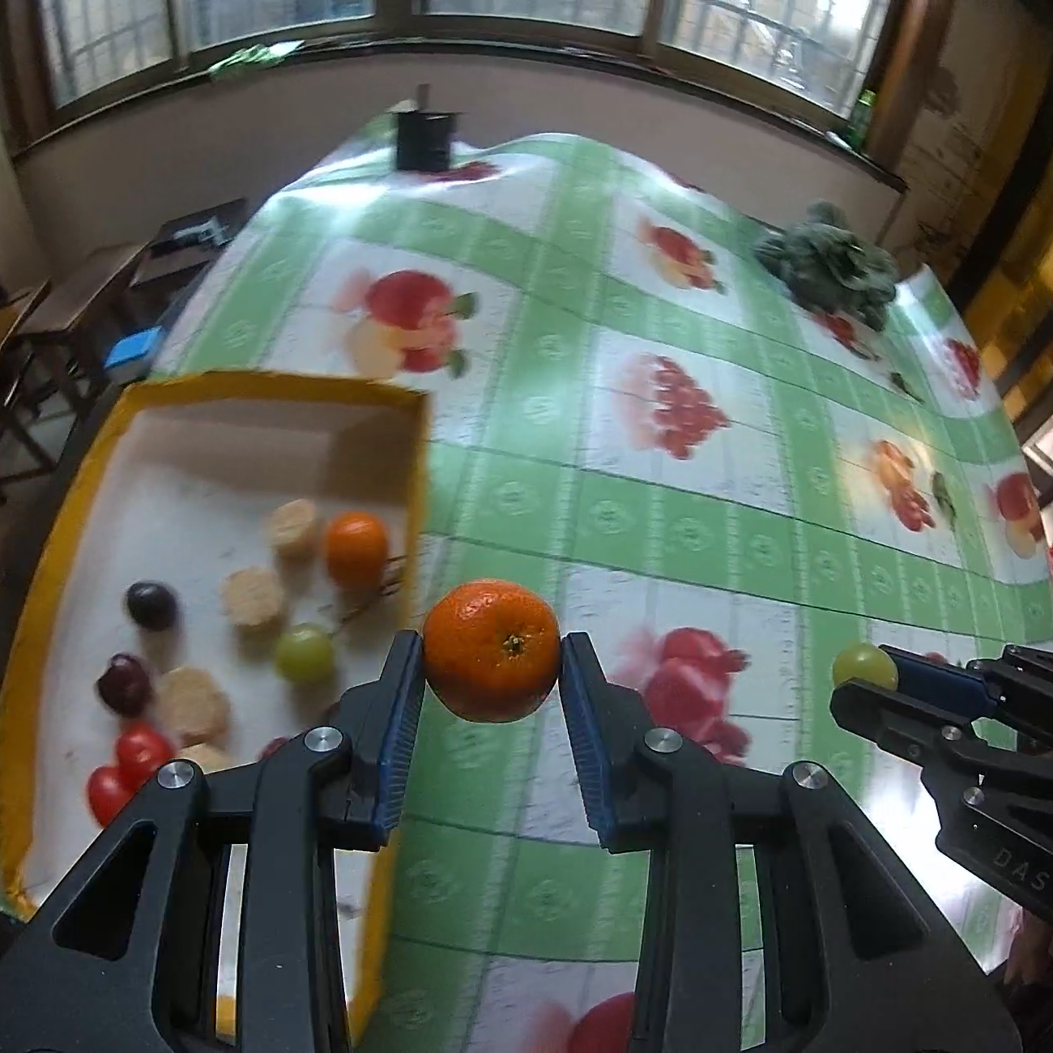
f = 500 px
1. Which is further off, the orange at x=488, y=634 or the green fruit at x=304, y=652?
the green fruit
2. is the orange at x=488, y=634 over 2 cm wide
yes
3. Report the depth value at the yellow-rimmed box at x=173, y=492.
23.4 cm
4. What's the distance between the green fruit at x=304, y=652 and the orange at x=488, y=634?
11.4 cm
